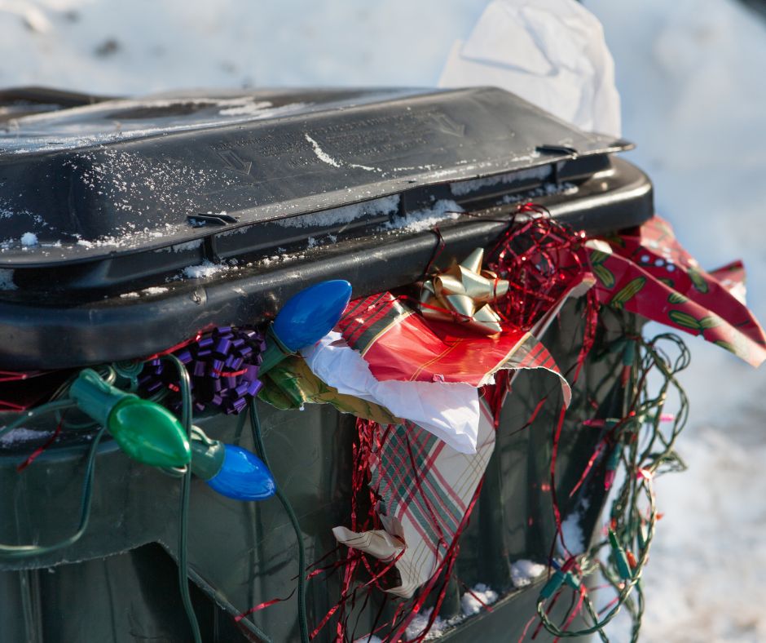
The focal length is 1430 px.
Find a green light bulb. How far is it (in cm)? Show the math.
Pixel: (133, 421)
Edge pixels: (74, 382), (190, 460)
Apparent span = √((190 − 74)² + (460 − 382)²) = 140 px
Physical span ≈ 10.8 cm
Distance = focal length × physical span / apparent span = 1430 × 10.8 / 140 = 110.3 cm
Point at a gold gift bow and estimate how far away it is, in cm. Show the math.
Pixel: (464, 295)
Edge pixels: (420, 293), (504, 295)
Apparent span = √((504 − 420)² + (295 − 293)²) = 84 px
Physical span ≈ 7.8 cm
Distance = focal length × physical span / apparent span = 1430 × 7.8 / 84 = 132.8 cm
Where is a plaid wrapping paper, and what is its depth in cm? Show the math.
Pixel: (420, 498)
Edge pixels: (388, 591), (482, 400)
Apparent span = √((482 − 388)² + (591 − 400)²) = 213 px
Physical span ≈ 19.9 cm
Distance = focal length × physical span / apparent span = 1430 × 19.9 / 213 = 133.6 cm
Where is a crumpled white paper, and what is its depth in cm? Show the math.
Pixel: (400, 396)
Edge pixels: (302, 350), (477, 428)
Apparent span = √((477 − 302)² + (428 − 350)²) = 192 px
Physical span ≈ 16.4 cm
Distance = focal length × physical span / apparent span = 1430 × 16.4 / 192 = 122.1 cm
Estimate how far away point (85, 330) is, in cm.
115.9
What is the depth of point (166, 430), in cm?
110.1
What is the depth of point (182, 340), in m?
1.207
